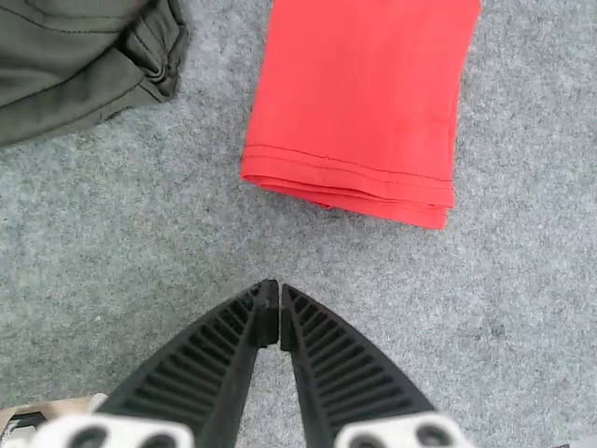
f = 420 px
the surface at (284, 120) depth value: 24.6 cm
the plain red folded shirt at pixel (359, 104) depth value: 26.5 cm
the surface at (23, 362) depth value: 22.8 cm
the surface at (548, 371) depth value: 34.8 cm
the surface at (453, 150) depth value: 32.0 cm
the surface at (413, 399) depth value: 8.4 cm
